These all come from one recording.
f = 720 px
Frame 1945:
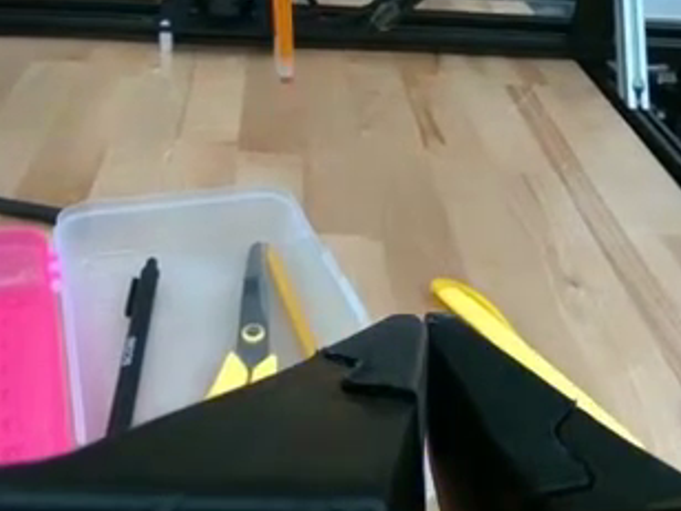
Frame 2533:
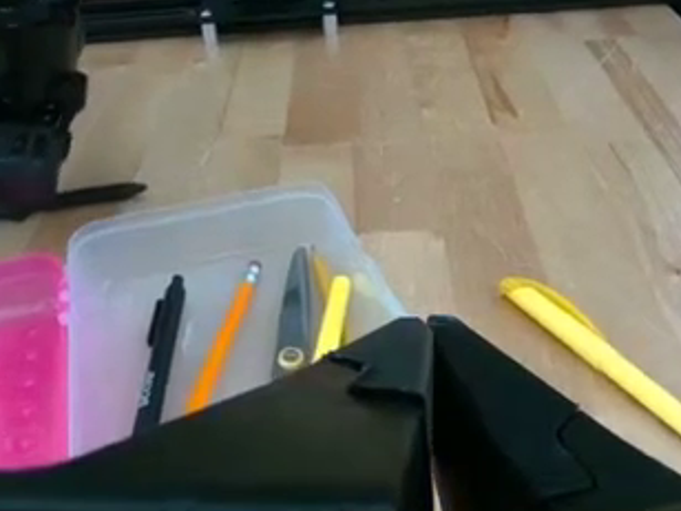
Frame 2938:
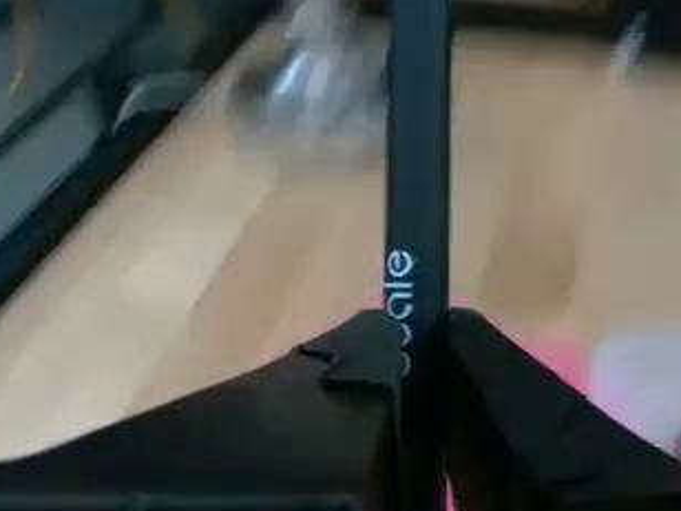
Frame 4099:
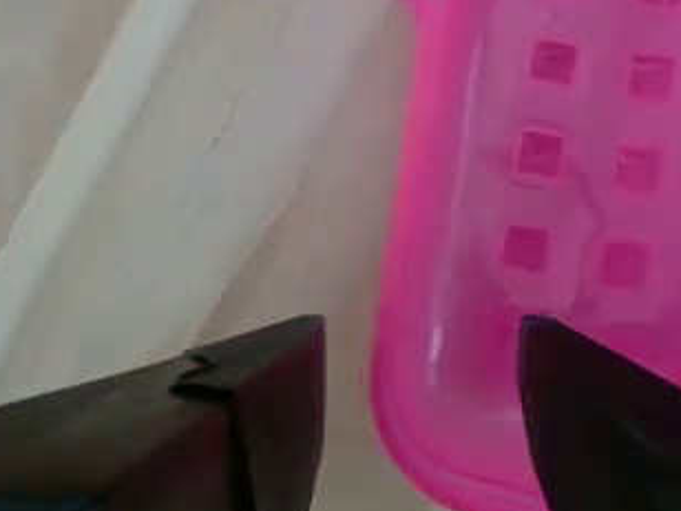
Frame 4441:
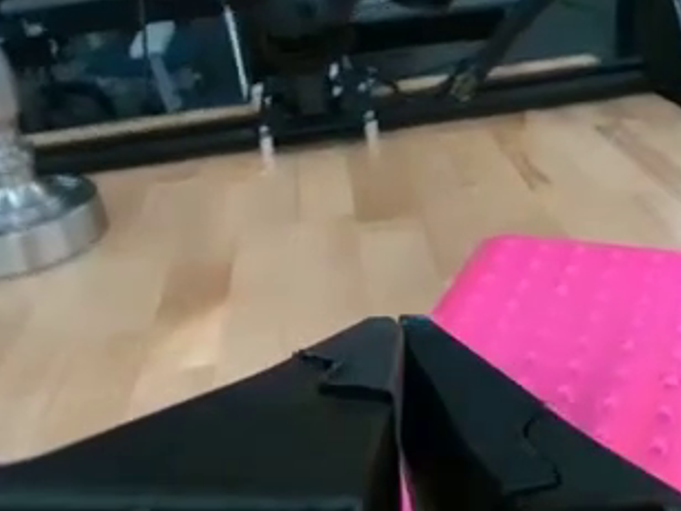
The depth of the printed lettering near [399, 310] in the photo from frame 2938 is 9.8 cm.
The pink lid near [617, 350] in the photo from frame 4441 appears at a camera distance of 27.5 cm.
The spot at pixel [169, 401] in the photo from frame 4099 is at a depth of 7.1 cm.
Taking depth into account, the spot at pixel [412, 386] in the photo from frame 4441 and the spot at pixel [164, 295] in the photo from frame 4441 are 42.6 cm apart.
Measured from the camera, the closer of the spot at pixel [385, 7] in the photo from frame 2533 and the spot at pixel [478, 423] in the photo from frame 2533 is the spot at pixel [478, 423] in the photo from frame 2533.
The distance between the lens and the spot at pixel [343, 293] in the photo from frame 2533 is 33.5 cm.
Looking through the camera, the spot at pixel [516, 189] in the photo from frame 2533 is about 41.8 cm away.
